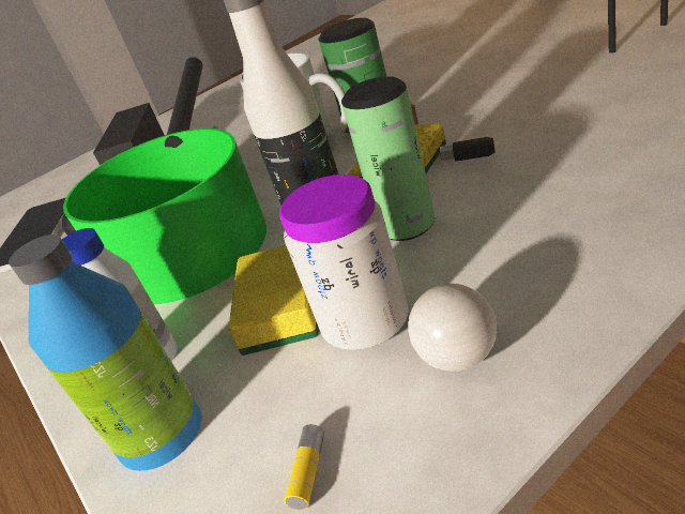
the spot at pixel x=498, y=374 z-depth (centimetres) ... 39.5
camera-nearest of the ball at x=452, y=327 and the sponge at x=269, y=303 ... ball
more remote of the pot at x=184, y=226 and the spot at pixel x=146, y=156 ... spot at pixel x=146, y=156
depth at the bottle at x=279, y=104 (centimetres) ... 49.2
greater camera distance (the spot at pixel x=345, y=343, the spot at pixel x=18, y=331) ... spot at pixel x=18, y=331
